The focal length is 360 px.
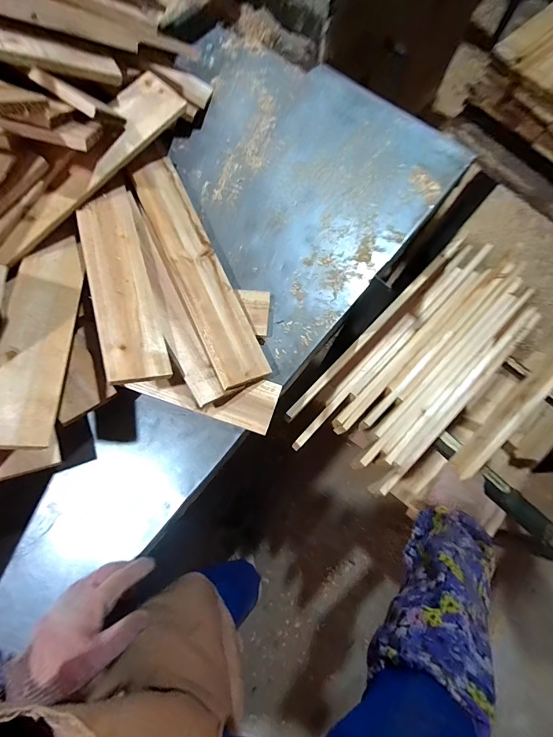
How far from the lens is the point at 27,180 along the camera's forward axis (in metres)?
0.48

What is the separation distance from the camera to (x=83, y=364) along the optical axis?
0.52 metres

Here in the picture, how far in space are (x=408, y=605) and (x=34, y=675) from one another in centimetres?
37.7

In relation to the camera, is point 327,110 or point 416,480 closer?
point 327,110

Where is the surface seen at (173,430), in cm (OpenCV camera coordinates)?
(-15.9, 9.5, 55.3)

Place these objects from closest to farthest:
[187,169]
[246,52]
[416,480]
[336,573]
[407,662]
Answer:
[407,662] → [187,169] → [246,52] → [416,480] → [336,573]

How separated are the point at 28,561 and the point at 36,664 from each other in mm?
189

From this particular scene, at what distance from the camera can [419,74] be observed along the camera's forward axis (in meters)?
1.11

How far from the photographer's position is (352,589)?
110.0 cm

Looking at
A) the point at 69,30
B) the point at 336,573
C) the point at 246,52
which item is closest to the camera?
the point at 69,30

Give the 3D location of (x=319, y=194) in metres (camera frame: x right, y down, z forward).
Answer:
(0.078, -0.320, 0.662)

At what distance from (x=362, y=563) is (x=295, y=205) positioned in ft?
3.42

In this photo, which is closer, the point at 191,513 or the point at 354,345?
the point at 354,345

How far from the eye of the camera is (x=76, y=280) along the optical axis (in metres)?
0.52

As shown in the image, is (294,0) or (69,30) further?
(294,0)

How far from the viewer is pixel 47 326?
1.563 feet

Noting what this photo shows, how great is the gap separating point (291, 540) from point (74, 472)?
82.1 centimetres

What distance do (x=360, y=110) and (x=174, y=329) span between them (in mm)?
574

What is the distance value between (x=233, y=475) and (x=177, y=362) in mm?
797

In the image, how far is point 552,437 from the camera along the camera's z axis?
1.04 m

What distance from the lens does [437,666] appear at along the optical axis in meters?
0.31

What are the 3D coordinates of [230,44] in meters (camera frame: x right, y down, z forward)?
(-0.094, -0.661, 0.732)

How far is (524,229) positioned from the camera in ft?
4.62
